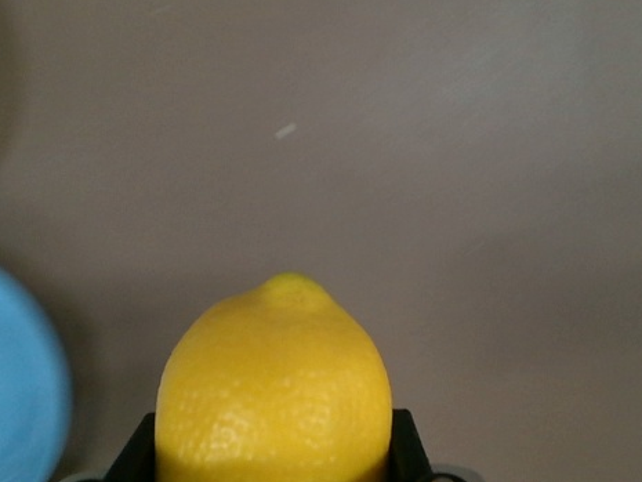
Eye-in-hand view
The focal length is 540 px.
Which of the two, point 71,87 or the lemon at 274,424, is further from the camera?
Point 71,87.
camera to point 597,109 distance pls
About 13.7 inches.
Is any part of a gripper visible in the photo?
Yes, it is.
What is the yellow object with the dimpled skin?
The yellow object with the dimpled skin is a lemon.
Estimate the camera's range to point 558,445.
About 14.6 inches.
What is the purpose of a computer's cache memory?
Cache memory stores frequently used data so that the processor can retrieve it more quickly.
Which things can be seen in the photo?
The photo shows a lemon, part of a rounded blue object, and parts of a black gripper against a plain greyish-brown surface.
